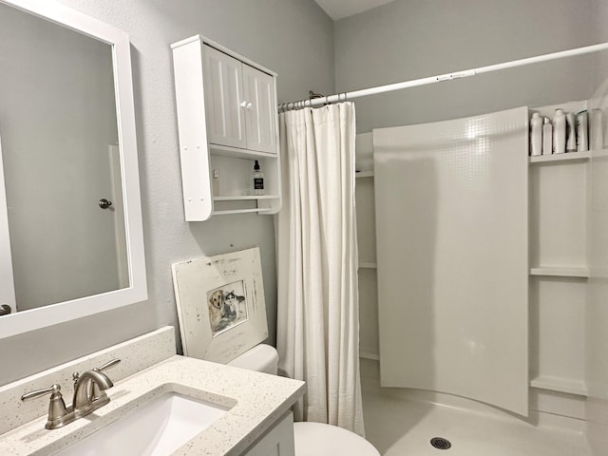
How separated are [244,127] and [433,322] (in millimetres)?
1645

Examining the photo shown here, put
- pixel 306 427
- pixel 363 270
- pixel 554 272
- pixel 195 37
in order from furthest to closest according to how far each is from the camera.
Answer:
pixel 363 270, pixel 554 272, pixel 306 427, pixel 195 37

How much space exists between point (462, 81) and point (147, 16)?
1.86 m

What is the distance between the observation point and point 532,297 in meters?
2.03

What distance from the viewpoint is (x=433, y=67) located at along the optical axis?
2328 mm

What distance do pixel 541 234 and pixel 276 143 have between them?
5.16ft

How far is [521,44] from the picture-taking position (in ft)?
6.89

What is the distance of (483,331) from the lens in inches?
81.4

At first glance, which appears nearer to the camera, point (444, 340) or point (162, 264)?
point (162, 264)

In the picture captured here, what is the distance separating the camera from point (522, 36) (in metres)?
2.09

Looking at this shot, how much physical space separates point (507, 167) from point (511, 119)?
10.2 inches

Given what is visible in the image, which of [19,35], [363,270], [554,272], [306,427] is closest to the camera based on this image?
[19,35]

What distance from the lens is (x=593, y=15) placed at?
1858 millimetres

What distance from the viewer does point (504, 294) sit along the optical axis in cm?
199

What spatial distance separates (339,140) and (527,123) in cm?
108

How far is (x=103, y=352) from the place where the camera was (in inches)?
41.2

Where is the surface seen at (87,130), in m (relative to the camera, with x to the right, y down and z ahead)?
(-0.65, -0.29, 1.05)

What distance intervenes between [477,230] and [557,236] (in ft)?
1.34

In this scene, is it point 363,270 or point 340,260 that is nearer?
point 340,260

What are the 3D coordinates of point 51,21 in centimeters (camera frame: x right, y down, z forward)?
(-69, -57, 96)

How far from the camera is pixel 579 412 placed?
1974 mm

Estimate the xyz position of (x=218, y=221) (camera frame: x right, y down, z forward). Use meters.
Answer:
(-0.37, -0.03, 1.50)

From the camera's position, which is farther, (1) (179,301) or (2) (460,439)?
(2) (460,439)
